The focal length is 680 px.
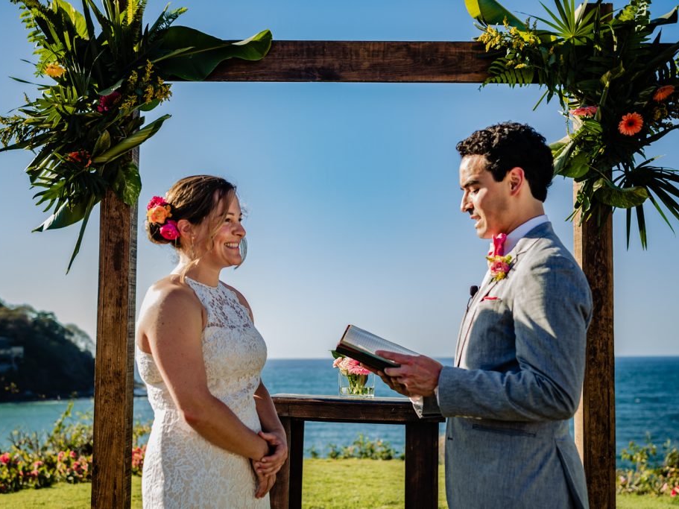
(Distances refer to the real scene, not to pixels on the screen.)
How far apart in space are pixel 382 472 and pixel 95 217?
486cm

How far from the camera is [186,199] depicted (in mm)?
2668

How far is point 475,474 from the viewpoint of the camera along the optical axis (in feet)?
6.66

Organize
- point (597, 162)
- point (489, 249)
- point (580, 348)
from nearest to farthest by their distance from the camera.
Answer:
point (580, 348) < point (489, 249) < point (597, 162)

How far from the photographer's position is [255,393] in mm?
2884

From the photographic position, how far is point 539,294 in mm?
1860

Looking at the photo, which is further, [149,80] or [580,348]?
[149,80]

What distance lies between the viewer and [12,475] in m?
5.82

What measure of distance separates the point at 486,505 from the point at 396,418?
1.68 m

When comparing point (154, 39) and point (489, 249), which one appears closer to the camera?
point (489, 249)

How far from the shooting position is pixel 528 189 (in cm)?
218

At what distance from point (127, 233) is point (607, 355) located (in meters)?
2.58

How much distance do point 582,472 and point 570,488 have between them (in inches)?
3.6

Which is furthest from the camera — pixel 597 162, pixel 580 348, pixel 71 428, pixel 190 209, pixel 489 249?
pixel 71 428

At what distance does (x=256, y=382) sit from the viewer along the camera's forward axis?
105 inches

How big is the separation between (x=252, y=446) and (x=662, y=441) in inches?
1265

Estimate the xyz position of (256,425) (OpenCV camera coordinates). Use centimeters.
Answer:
(-32, 66, 263)

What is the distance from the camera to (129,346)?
3.60 m

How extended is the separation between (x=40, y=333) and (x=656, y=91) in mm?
35198

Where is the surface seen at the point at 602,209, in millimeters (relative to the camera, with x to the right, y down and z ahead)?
(1356, -230, 3497)

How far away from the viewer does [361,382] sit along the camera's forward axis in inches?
161

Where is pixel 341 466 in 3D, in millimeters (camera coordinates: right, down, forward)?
(26, 2416, 7754)

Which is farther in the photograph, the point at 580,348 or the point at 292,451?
the point at 292,451
